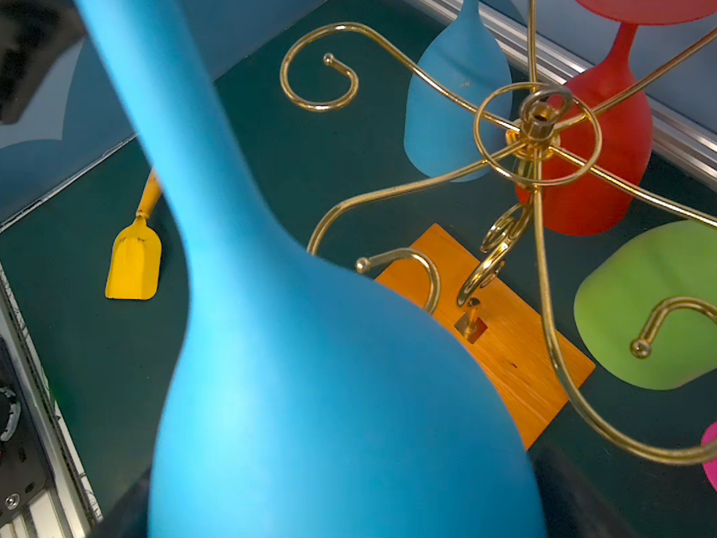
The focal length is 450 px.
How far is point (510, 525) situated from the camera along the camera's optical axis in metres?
0.072

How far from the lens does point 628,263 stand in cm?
28.4

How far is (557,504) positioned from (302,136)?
0.615 m

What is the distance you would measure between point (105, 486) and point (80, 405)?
0.095 metres

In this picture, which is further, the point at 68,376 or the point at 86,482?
the point at 68,376

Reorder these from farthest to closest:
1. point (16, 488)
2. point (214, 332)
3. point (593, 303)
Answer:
point (16, 488) → point (593, 303) → point (214, 332)

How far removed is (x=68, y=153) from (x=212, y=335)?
803 millimetres

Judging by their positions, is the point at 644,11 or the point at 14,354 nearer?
the point at 644,11

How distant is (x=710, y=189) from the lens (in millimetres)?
519

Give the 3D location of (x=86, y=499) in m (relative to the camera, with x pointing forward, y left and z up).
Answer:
(0.495, 0.293, -0.227)

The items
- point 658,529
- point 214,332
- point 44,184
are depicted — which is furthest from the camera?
point 44,184

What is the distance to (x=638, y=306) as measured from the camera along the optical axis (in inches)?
10.73

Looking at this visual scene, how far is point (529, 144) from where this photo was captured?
0.216m

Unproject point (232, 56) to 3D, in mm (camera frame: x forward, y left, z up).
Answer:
(777, 231, 362)

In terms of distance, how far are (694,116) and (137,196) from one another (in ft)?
2.383

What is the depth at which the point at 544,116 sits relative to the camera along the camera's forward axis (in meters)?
0.211

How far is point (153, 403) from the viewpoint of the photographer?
1.711 ft

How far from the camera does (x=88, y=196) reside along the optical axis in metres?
0.655

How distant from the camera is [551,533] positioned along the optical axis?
0.307 feet

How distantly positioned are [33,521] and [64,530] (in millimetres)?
39

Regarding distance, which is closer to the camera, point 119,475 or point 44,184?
point 119,475

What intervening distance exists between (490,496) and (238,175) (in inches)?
2.27

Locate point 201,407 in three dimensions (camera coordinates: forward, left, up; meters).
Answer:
(0.067, 0.023, -0.018)
